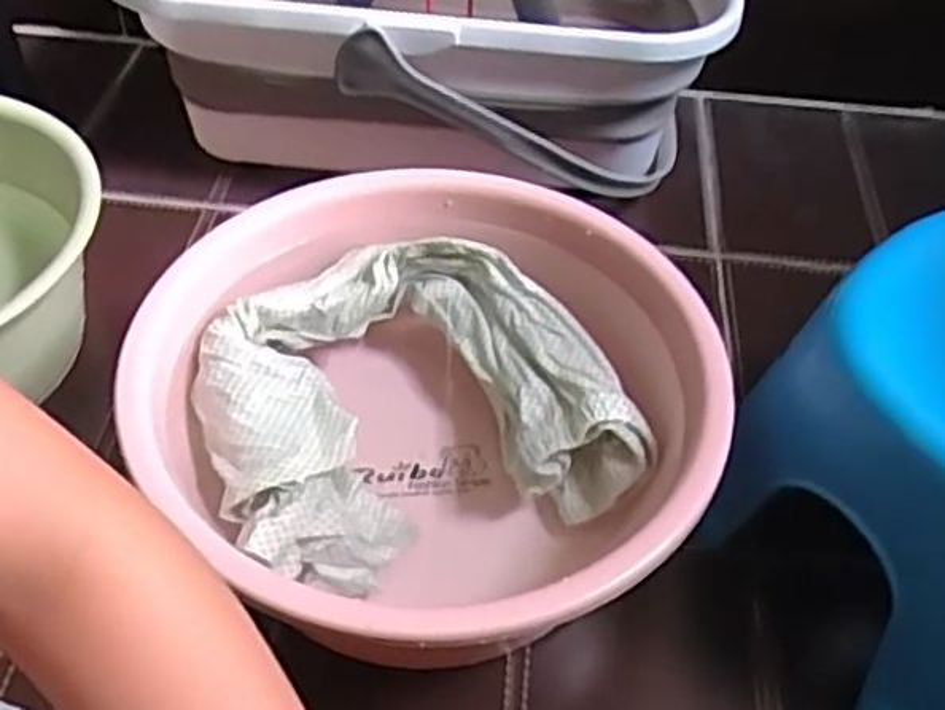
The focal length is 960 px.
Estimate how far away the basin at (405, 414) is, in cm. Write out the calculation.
Opposite edges: (116, 418), (734, 418)
Physical span ≈ 38.6 cm
Span in pixels = 734 - 116 = 618 px
Distance = focal length · physical span / span in pixels = 960 · 38.6 / 618 = 60.0 cm
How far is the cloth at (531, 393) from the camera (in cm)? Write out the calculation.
Opposite edges: (217, 513), (616, 375)
Physical span ≈ 26.3 cm
Span in pixels = √((616 - 217)² + (513 - 375)²) = 422 px
Distance = focal length · physical span / span in pixels = 960 · 26.3 / 422 = 59.8 cm
